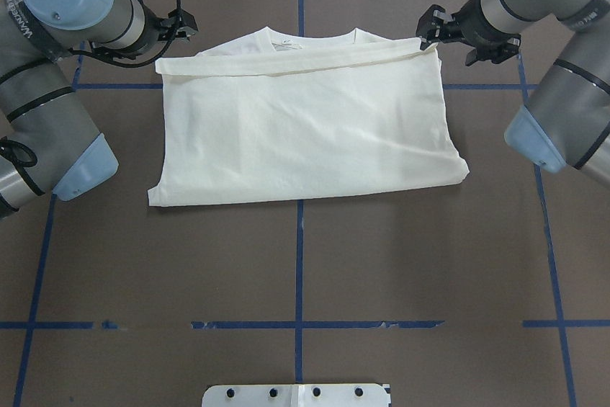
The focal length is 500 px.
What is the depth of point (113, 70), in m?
0.901
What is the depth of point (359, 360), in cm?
73.9
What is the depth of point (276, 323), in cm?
75.8
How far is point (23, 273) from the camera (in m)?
0.783
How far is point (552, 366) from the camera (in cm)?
74.0
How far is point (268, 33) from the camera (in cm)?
93.1
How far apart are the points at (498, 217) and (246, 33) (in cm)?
54.5
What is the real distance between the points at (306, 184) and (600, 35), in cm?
45.8
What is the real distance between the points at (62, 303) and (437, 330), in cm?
56.9
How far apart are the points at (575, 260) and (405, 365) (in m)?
0.317
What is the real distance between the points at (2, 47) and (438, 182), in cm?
62.6
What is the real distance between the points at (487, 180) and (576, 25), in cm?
35.0
